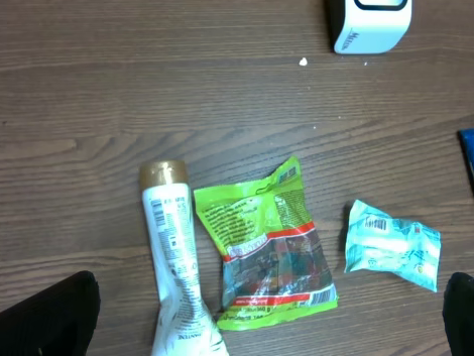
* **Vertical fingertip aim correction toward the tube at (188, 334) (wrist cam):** down
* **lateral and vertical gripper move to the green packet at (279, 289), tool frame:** right by 0.6 inches and down by 7.4 inches
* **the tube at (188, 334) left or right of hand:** left
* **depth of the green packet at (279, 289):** 13.5 inches
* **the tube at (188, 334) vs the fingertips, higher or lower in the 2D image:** lower
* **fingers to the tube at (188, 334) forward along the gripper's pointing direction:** 5.3 inches
